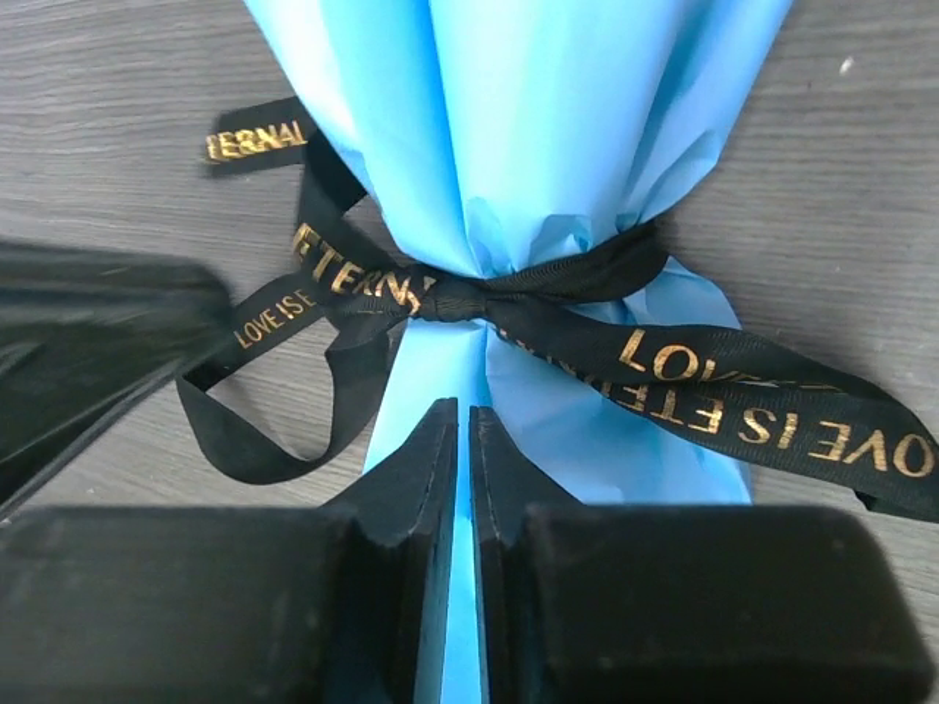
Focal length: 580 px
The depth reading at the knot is 152 mm.
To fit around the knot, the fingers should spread 12 mm.
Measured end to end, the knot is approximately 18 mm.
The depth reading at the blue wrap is 125 mm.
